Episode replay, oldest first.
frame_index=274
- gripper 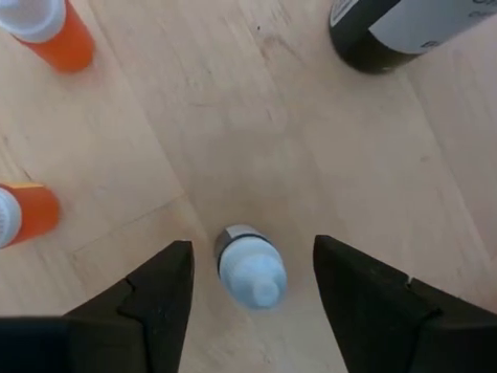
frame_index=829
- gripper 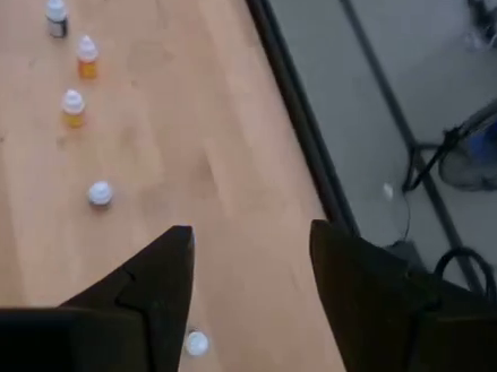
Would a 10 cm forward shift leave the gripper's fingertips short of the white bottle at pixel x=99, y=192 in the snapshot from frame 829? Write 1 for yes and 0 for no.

1

